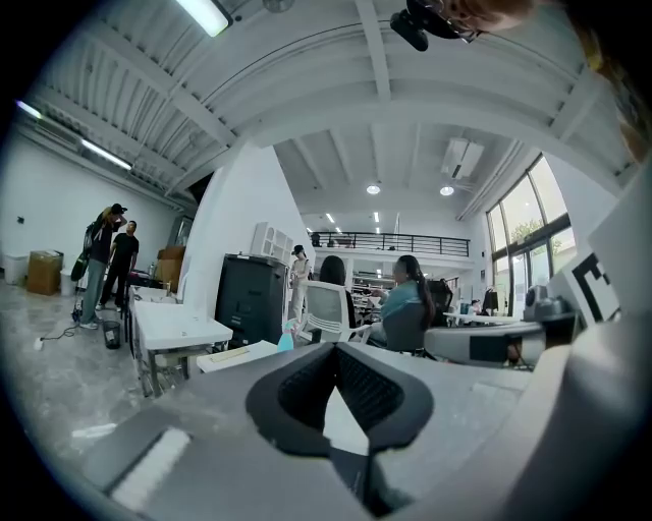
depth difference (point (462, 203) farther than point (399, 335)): 3.59 metres
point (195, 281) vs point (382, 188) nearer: point (195, 281)
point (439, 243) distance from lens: 5.00 metres
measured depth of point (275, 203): 3.09 metres
